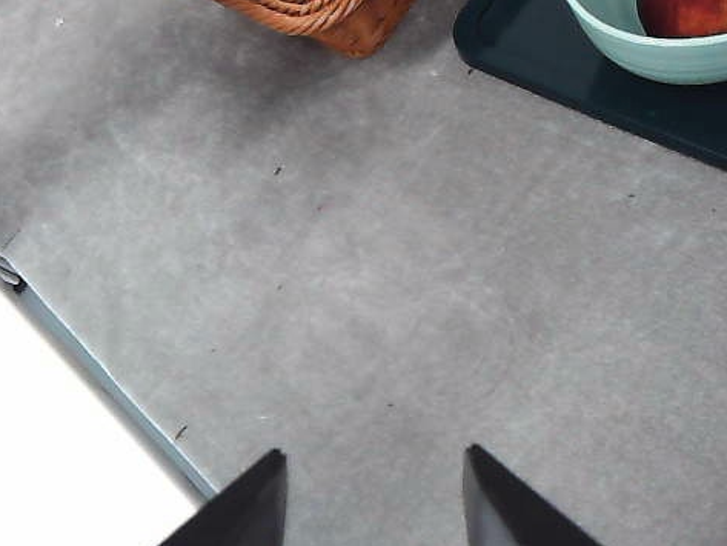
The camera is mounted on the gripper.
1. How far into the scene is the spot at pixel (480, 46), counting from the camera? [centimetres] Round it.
38
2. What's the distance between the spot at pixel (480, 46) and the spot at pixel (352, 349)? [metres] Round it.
0.18
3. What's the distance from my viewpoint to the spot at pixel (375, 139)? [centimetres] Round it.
39
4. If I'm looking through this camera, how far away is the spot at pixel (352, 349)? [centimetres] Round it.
34
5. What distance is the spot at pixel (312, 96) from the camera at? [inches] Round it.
17
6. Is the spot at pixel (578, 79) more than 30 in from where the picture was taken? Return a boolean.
False
